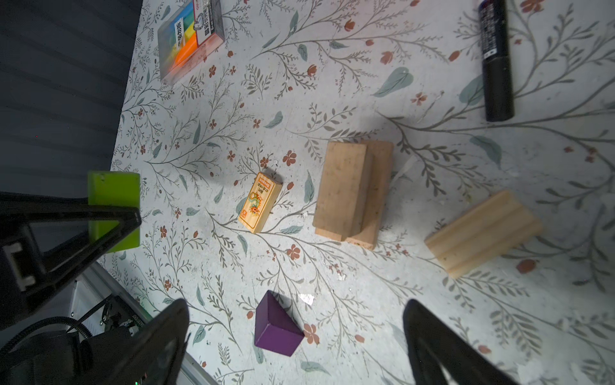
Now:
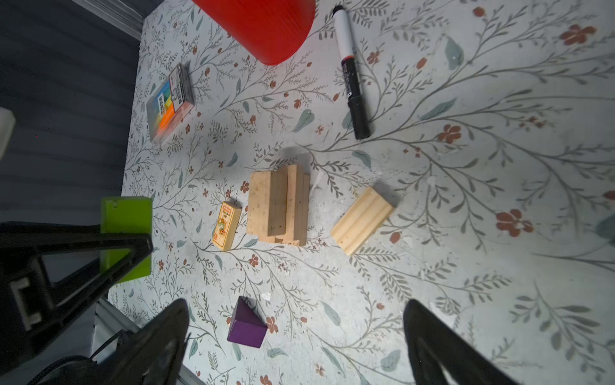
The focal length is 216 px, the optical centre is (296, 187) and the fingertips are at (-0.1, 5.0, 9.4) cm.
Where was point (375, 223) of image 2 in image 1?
[508, 244]
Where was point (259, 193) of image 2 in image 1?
[343, 175]
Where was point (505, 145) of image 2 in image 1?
out of view
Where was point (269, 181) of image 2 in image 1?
[362, 160]
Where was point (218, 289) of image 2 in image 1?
[239, 275]
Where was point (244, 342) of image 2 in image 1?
[270, 348]
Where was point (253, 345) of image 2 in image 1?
[283, 352]
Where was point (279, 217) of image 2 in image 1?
[360, 210]
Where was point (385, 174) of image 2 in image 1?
[524, 176]
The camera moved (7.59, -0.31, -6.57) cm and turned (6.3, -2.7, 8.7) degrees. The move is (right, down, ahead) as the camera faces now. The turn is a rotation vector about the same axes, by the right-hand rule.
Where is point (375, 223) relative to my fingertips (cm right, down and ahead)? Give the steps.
Match in image 1: (508, 244)
Lens distortion: small
With the camera's turn undone = (508, 244) rotated by (-6.3, 2.7, -8.7) degrees = (544, 237)
Parallax in x = 544 - 375 = 169 px
Pixels from centre = 544 - 296 = 248 px
Depth = (focal length * move right - pixels from centre * move ahead) / parallax = (216 * 7.59 - 248 * (-6.57)) / 169 = (1639.44 - (-1629.36)) / 169 = 3268.8 / 169 = 19.3 cm
Right of the camera ~ 7.1 cm
Down from the camera ~ 3.0 cm
Offset = (right, down, depth) - fingertips = (7.1, 3.0, 19.3) - (-0.1, 5.0, 9.4) = (7.2, -2.0, 9.9) cm
Between the fingers? no
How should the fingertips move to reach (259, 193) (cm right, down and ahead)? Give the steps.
Match in image 1: (343, 175)
Lens distortion: small
With the camera's turn undone = (343, 175) rotated by (-6.3, 2.7, -8.7) degrees = (353, 191)
Parallax in x = 353 - 259 = 94 px
Pixels from centre = 353 - 296 = 57 px
Depth = (focal length * move right - pixels from centre * move ahead) / parallax = (216 * 7.59 - 57 * (-6.57)) / 94 = (1639.44 - (-374.49)) / 94 = 2013.93 / 94 = 21.4 cm
Right of the camera = (x - centre x) * depth / focal length = (259 - 296) * 21.4 / 216 = -3.7 cm
Down from the camera = (y - centre y) * depth / focal length = (193 - 187) * 21.4 / 216 = 0.6 cm
Offset = (right, down, depth) - fingertips = (-3.7, 0.6, 21.4) - (-0.1, 5.0, 9.4) = (-3.6, -4.4, 12.0) cm
Between the fingers? no
